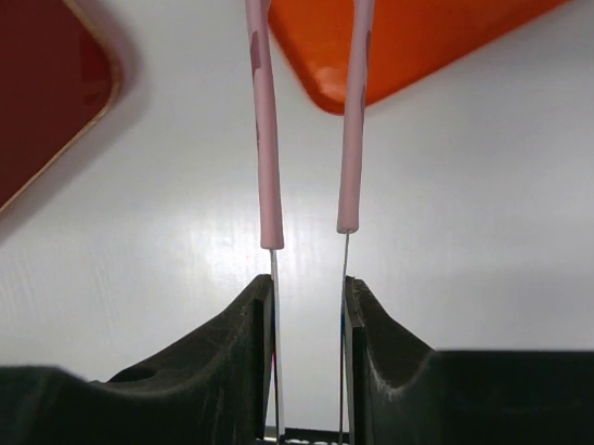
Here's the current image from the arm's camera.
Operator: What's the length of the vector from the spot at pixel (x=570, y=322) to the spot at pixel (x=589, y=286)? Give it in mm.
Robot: 29
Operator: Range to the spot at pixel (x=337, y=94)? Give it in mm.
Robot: 291
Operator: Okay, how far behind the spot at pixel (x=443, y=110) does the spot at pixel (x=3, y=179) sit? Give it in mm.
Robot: 67
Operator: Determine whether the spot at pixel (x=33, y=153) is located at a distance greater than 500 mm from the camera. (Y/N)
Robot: N
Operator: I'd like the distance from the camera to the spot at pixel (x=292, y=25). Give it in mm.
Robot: 284
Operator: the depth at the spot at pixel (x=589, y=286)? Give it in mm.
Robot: 301
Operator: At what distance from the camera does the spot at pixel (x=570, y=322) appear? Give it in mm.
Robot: 311
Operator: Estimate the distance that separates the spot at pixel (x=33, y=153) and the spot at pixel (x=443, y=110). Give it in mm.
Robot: 280
